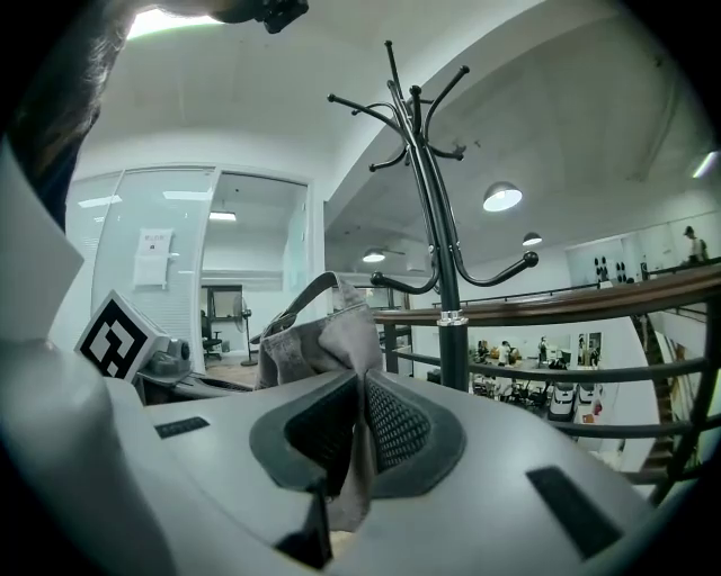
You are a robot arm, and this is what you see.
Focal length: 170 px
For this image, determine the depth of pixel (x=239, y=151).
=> about 1.22m
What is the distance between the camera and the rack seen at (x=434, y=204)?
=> about 0.28m
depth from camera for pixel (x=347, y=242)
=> about 4.70m
